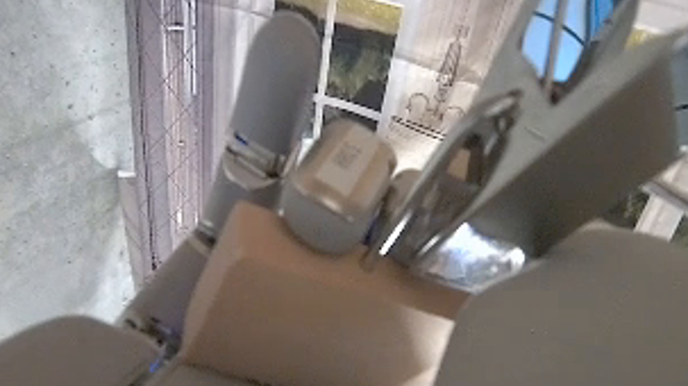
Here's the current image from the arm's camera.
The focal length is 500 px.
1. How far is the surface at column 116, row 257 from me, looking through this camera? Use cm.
106.9 cm
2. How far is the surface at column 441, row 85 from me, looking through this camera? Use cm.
65.6 cm
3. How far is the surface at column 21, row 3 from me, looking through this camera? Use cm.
68.5 cm
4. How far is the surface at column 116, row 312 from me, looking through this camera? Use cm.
112.9 cm
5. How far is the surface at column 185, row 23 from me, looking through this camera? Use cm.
72.0 cm
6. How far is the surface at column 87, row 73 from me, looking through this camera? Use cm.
83.5 cm
